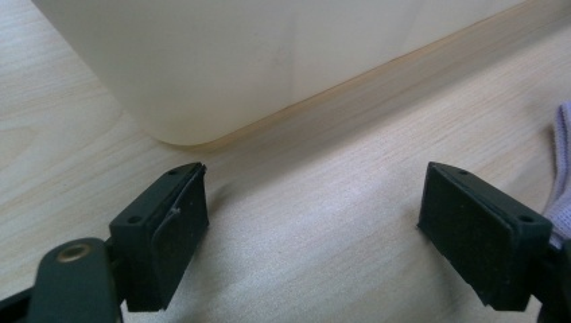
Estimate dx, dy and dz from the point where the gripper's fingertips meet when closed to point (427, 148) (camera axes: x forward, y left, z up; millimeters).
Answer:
(4, -47, 12)

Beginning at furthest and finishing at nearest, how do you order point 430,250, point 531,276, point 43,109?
point 43,109, point 430,250, point 531,276

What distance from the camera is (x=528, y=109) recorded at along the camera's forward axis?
0.128 meters

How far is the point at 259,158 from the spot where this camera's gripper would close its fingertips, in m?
0.022

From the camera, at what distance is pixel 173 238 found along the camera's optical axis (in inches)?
2.68

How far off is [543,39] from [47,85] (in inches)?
9.69

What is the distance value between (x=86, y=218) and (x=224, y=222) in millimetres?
48

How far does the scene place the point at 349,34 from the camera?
0.334ft

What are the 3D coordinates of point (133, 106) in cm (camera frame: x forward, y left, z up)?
(9.1, 4.7, 1.7)

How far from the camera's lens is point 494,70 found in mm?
140

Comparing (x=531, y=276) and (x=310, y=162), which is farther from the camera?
(x=310, y=162)

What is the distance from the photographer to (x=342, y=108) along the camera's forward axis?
0.413ft

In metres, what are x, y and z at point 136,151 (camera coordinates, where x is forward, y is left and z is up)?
(0.114, 0.058, 0.004)

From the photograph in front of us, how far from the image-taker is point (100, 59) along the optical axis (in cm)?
7.3

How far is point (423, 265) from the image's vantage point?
0.094 m

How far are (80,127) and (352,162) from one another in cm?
11.2

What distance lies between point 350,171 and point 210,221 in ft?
0.178

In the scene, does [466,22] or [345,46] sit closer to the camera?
[345,46]

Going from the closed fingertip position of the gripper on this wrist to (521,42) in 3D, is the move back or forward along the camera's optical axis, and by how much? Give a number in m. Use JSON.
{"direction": "forward", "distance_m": 0.038}

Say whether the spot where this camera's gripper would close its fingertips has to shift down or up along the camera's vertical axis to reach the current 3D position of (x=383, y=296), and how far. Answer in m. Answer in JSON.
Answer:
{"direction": "down", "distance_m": 0.035}

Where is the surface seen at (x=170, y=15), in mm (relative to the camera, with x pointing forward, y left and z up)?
(64, 25, 32)

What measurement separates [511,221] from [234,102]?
8.2 cm

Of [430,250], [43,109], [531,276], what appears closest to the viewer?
[531,276]

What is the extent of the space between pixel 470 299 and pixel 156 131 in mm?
116

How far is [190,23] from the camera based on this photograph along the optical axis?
0.068m

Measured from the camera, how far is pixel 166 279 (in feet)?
0.212

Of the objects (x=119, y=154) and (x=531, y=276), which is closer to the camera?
(x=531, y=276)
